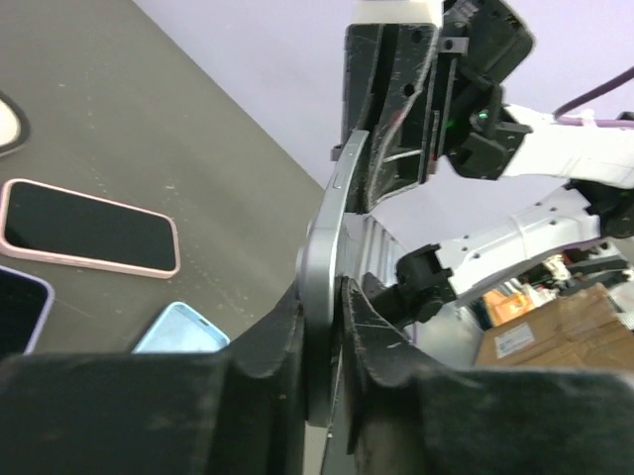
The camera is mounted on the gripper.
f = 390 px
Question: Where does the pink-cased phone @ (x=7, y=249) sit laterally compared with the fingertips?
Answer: 24.3 cm left

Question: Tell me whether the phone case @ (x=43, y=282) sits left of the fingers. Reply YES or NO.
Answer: YES

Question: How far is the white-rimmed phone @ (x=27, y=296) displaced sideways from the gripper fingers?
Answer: 21.8 cm left

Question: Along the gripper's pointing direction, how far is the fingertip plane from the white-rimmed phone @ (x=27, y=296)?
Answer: 6.5 cm

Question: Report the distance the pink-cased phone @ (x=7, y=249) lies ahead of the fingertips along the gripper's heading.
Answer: 9.8 cm

